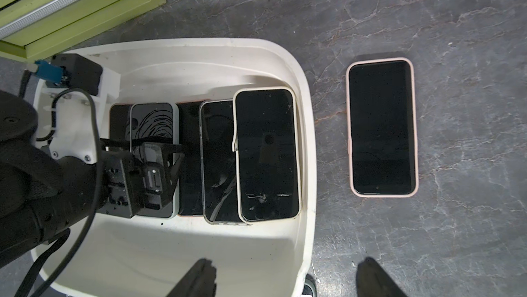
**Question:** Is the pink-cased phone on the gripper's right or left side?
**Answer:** Right.

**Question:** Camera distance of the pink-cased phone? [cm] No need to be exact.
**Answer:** Approximately 28 centimetres.

